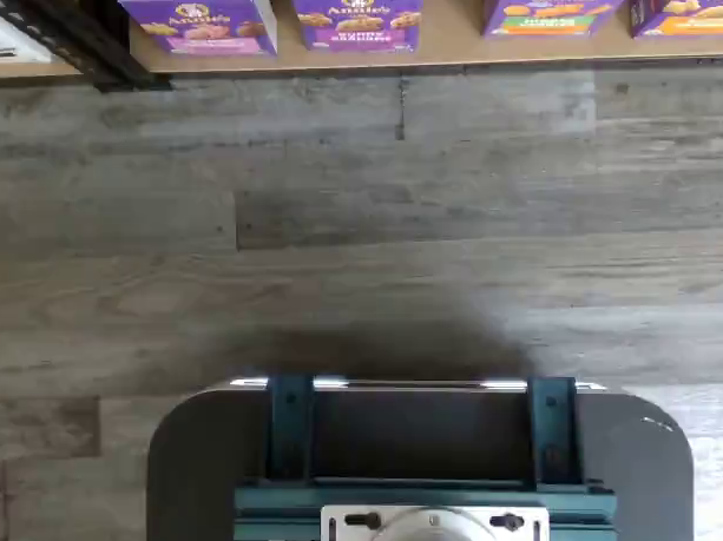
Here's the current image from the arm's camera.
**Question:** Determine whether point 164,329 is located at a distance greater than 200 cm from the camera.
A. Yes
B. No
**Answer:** B

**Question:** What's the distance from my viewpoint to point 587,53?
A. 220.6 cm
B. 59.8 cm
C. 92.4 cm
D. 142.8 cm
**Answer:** C

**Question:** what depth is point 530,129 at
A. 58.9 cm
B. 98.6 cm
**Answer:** B

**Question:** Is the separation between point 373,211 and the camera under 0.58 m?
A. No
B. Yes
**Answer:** A

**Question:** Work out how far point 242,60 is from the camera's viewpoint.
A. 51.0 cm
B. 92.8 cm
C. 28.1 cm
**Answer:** B

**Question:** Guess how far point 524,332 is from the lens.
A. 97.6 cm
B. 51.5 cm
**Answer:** A

